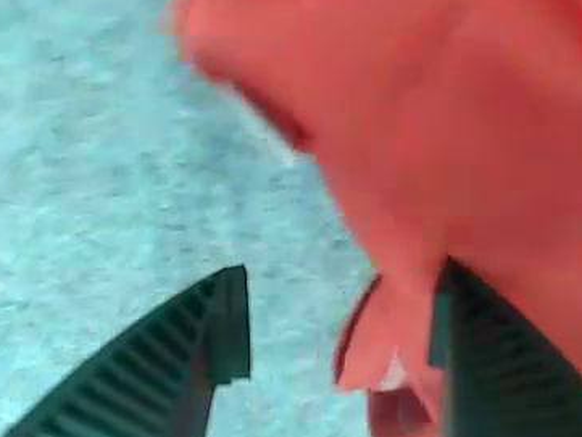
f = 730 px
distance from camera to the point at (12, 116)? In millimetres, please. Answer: 195 millimetres
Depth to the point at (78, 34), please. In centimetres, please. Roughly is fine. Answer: 19 centimetres
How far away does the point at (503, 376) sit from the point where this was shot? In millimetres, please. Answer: 101 millimetres
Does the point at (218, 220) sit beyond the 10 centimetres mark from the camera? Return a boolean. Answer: true
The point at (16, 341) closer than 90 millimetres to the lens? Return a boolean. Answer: false
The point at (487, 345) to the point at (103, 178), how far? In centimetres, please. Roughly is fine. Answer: 13 centimetres
